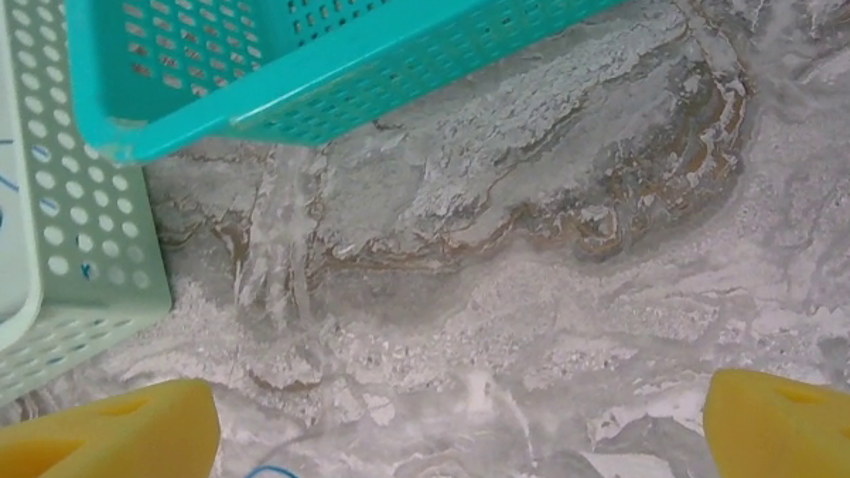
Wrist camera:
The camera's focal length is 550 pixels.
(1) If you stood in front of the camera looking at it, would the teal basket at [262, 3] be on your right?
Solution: Yes
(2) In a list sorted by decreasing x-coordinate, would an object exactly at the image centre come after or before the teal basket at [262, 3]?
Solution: Before
